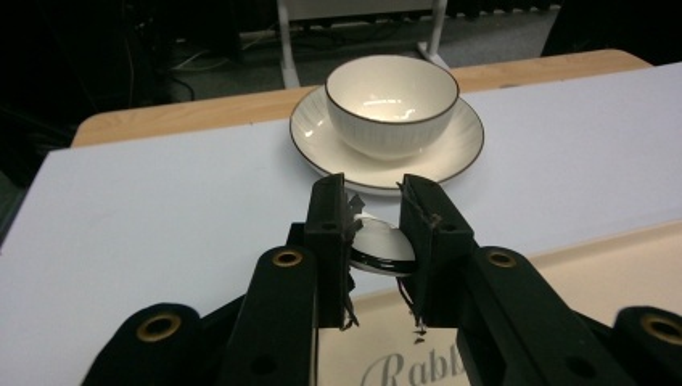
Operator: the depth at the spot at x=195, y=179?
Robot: 32.2 centimetres
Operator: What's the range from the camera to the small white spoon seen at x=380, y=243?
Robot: 9.4 centimetres
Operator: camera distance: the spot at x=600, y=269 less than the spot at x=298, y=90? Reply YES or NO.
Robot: YES
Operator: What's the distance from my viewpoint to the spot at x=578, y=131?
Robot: 37.5 centimetres
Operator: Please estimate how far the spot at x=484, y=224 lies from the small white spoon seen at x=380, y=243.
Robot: 22.1 centimetres
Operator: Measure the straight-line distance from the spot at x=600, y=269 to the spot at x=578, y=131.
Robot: 18.5 centimetres
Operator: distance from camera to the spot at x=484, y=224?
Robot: 28.6 centimetres
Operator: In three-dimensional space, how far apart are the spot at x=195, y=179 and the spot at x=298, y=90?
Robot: 20.6 centimetres
